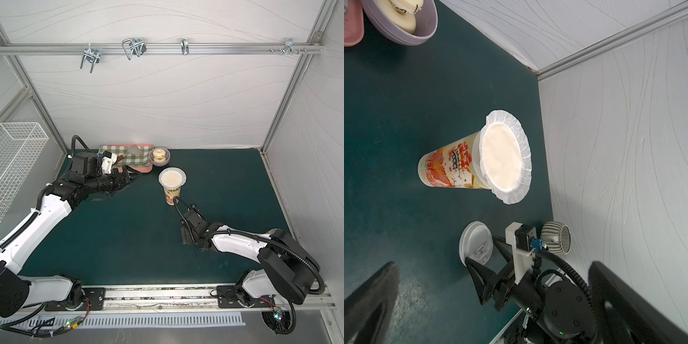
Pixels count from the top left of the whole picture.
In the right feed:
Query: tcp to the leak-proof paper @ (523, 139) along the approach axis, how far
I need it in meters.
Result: That'd be 0.201 metres.
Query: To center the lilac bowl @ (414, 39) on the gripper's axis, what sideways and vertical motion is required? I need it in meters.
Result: The move is 0.120 metres to the left and 0.119 metres up.
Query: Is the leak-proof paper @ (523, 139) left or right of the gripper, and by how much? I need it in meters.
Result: Best guess: 0.043 metres to the right.
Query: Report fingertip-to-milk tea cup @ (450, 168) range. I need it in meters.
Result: I estimate 0.193 metres.
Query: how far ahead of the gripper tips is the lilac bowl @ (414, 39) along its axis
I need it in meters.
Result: It's 0.282 metres.
